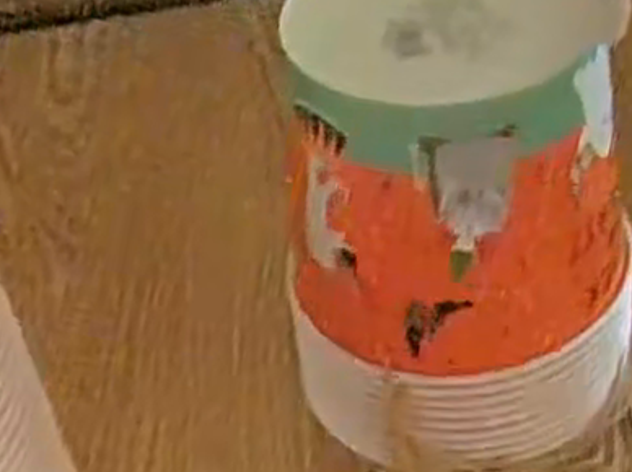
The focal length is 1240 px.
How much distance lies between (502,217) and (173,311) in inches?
10.57

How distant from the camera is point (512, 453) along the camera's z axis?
574mm

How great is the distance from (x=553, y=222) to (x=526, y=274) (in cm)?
2.5

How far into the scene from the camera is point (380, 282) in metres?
0.516

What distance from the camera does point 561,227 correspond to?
0.511 meters

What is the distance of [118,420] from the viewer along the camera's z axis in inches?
25.26

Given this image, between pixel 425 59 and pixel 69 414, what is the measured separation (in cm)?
27.8

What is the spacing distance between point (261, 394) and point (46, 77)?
33.5 centimetres

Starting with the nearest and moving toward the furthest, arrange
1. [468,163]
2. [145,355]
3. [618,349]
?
[468,163] → [618,349] → [145,355]

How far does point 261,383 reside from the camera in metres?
0.656

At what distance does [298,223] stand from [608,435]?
0.605ft

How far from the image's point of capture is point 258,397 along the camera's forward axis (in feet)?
2.125

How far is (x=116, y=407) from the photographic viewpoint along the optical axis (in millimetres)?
649

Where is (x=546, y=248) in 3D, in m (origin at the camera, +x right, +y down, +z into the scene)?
(0.095, 0.005, 0.512)

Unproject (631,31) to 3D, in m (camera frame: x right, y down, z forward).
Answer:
(0.207, -0.134, 0.819)

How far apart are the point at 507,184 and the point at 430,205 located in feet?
0.103

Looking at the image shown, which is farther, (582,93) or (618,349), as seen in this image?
(618,349)

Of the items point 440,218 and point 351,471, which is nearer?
point 440,218

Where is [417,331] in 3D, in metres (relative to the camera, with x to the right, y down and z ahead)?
(0.043, 0.040, 0.524)

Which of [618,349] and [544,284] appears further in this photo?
[618,349]

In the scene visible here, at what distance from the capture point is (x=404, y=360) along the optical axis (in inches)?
20.86

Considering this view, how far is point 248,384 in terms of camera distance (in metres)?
0.657

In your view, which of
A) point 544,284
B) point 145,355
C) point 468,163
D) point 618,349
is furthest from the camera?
point 145,355
